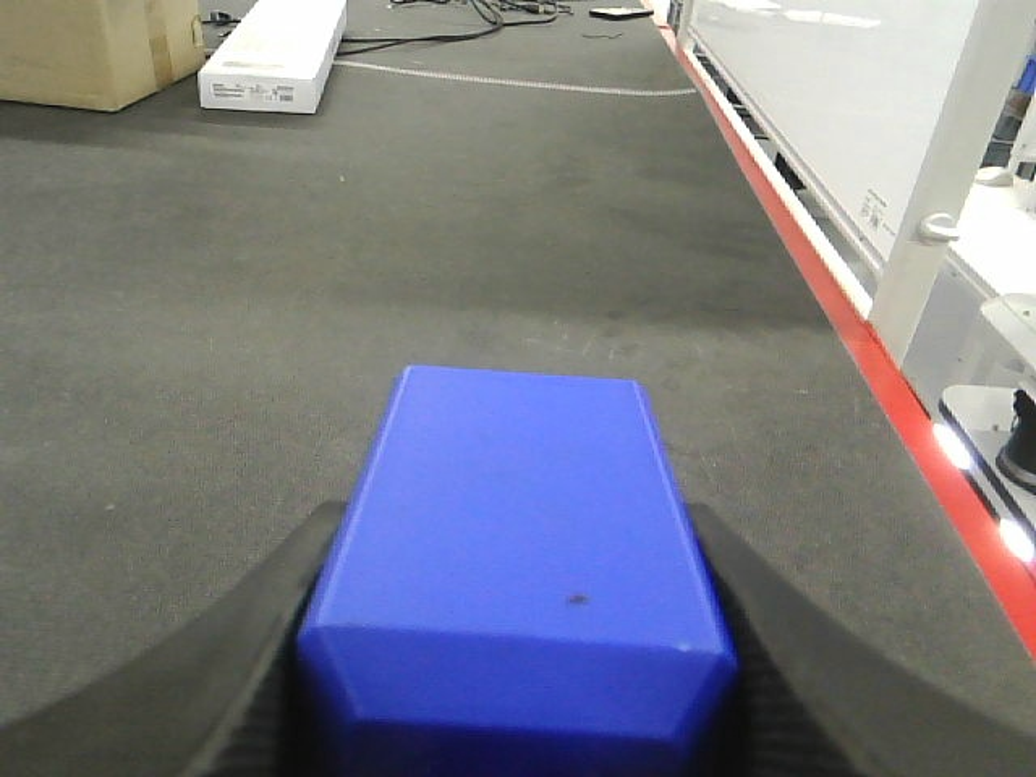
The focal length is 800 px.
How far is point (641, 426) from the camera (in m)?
0.12
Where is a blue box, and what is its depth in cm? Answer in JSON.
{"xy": [510, 454], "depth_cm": 11.3}
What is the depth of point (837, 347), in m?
0.63
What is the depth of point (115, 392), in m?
0.51
